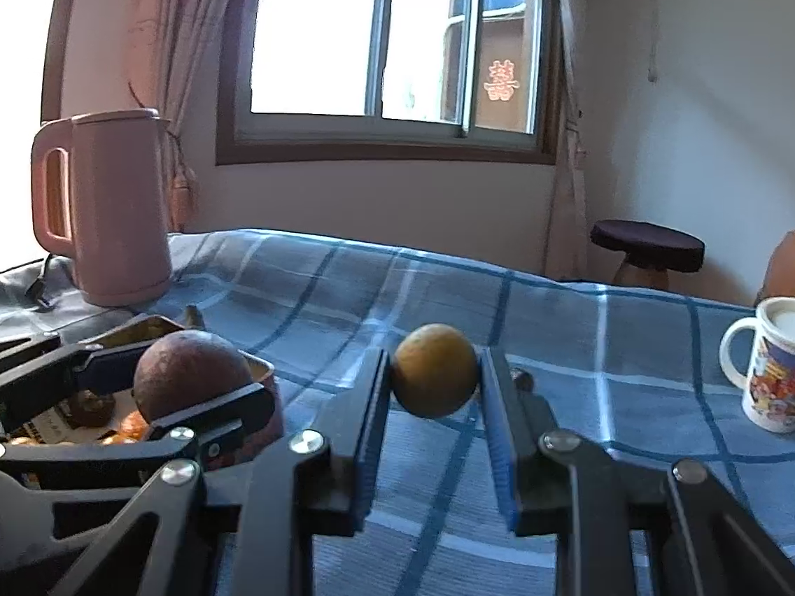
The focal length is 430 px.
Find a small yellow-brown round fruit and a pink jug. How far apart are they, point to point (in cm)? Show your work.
Small yellow-brown round fruit: at (433, 361), depth: about 11.3 cm
Pink jug: at (99, 213), depth: about 38.5 cm
Gap in the image plane: about 39.0 cm
Depth gap = 38.5 - 11.3 = 27.2 cm
Distance = sqrt(gap in the image plane^2 + depth gap^2) = sqrt(39.0^2 + 27.2^2) = 47.5 cm
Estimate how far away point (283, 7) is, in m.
1.222
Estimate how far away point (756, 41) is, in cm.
162.0
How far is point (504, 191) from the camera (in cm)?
215.3
